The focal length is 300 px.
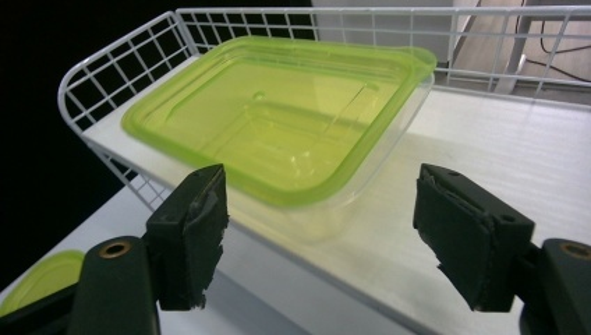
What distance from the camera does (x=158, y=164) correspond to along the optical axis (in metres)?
0.224

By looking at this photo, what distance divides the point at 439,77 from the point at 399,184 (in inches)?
62.54

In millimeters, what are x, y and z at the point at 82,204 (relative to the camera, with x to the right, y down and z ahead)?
(-481, 85, 682)

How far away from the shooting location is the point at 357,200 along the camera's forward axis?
6.28 inches

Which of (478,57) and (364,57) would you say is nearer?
(364,57)

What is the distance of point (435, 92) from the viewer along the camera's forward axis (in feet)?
0.674

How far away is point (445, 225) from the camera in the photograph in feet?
0.271

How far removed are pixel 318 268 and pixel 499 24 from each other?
7.166 feet

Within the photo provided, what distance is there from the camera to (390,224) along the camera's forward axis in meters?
0.146

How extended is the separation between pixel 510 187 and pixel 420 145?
0.050 m

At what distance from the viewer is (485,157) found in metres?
0.161

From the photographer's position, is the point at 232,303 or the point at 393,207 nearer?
the point at 393,207

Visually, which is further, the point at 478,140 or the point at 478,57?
the point at 478,57

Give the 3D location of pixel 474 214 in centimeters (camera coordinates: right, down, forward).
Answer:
(4.3, 1.1, 7.1)

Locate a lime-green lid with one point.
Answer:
(279, 119)

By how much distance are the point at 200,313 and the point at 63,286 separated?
0.163 meters

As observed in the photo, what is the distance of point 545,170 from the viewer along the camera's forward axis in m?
0.148

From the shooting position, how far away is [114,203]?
20.63 inches
